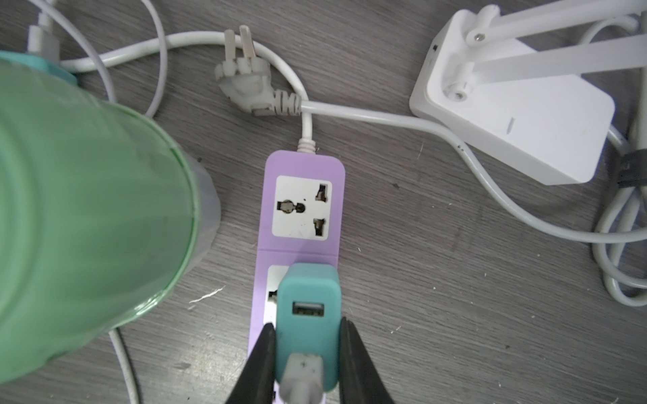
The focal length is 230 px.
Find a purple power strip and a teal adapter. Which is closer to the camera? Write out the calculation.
Purple power strip: at (279, 250), depth ≈ 12.7 cm
Teal adapter: at (308, 293), depth ≈ 8.8 cm
Comparison: 8.8 < 12.7
Answer: teal adapter
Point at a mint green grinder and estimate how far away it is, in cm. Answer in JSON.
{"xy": [77, 201], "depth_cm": 5.0}
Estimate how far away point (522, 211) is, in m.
0.173
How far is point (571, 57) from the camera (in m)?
0.112
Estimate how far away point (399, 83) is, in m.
0.173
